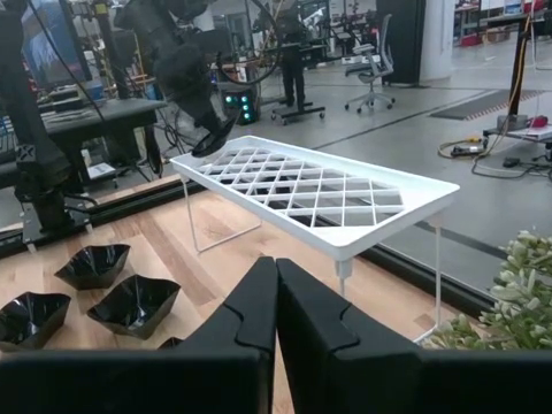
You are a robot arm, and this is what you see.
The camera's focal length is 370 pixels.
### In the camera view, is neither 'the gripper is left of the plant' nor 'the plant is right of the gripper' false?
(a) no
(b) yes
(b) yes

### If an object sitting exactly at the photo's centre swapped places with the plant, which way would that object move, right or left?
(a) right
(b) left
(a) right

